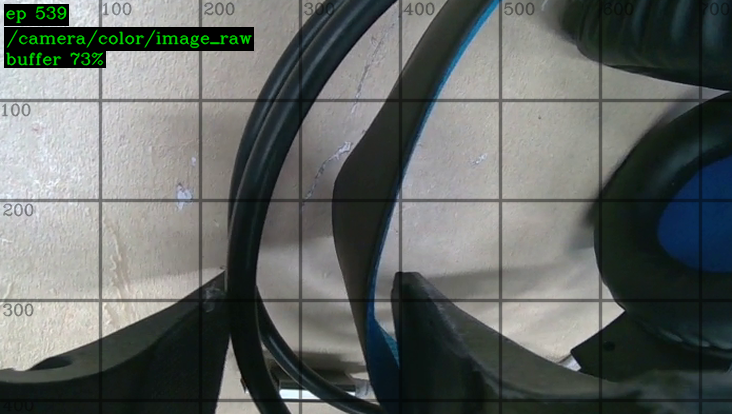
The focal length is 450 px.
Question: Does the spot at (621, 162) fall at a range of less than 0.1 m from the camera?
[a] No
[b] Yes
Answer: a

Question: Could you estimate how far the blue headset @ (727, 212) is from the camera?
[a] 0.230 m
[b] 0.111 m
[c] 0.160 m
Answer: c

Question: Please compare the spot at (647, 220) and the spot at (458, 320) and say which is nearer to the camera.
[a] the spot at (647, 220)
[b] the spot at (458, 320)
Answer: b

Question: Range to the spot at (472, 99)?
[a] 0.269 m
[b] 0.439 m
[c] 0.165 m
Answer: c

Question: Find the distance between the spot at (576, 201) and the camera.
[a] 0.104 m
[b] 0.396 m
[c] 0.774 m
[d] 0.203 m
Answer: d

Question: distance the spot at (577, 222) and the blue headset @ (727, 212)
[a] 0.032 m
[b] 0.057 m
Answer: b

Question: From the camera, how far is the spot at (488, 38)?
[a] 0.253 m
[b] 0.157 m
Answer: b

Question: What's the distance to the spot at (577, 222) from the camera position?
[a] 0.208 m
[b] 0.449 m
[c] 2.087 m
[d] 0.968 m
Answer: a

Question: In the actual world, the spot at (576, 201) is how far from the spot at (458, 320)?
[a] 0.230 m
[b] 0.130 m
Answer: b

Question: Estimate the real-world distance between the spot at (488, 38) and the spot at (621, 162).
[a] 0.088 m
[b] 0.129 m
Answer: a

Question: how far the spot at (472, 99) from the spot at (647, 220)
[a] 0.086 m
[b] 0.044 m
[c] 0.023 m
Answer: a

